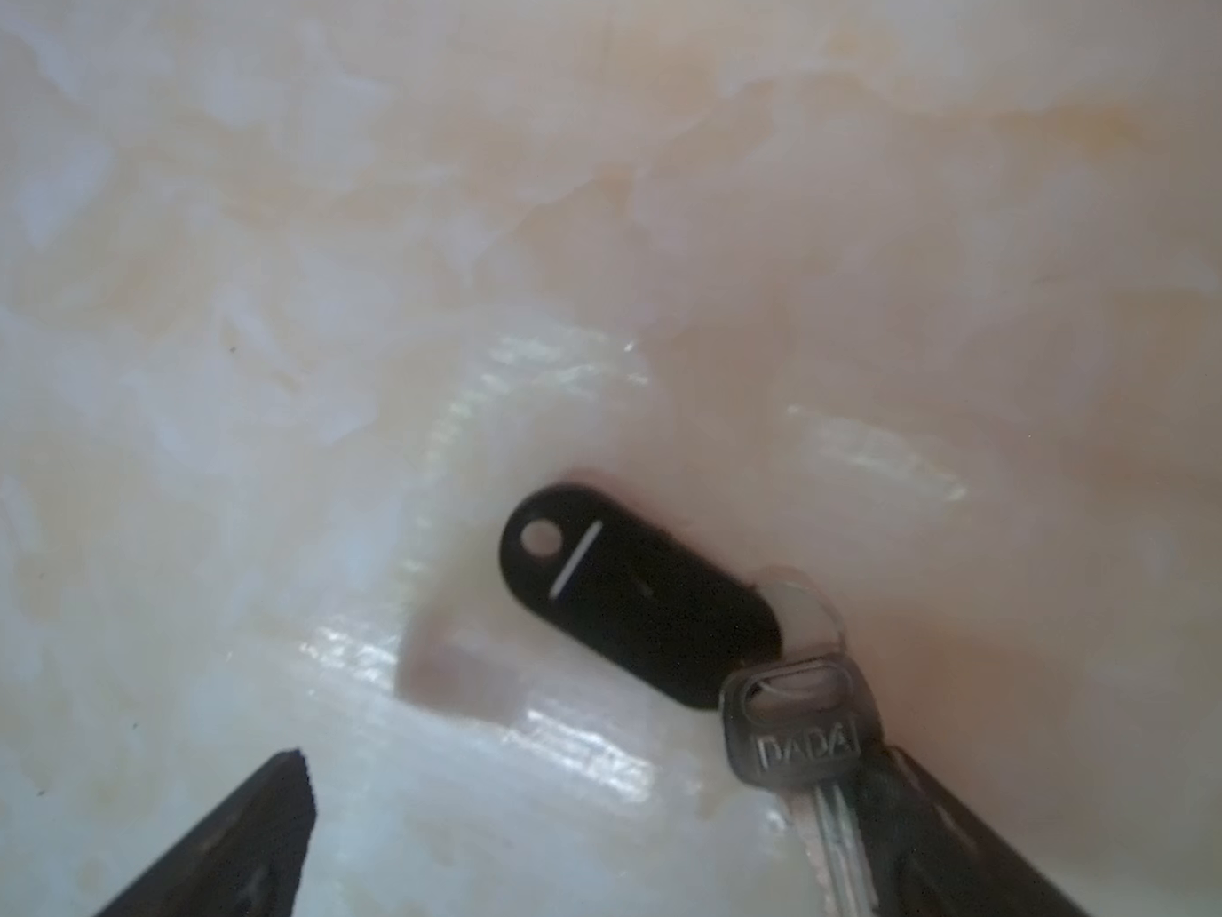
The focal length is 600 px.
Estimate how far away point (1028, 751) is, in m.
0.093
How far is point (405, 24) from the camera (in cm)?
9.4
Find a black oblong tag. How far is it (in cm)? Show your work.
Pixel: (594, 571)
Edge pixels: (602, 655), (674, 539)
Apparent span = √((674 − 602)² + (655 − 539)²) = 137 px
Actual span ≈ 2.2 cm
Depth = focal length × actual span / apparent span = 600 × 2.2 / 137 = 9.6 cm
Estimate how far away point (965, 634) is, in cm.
9.3
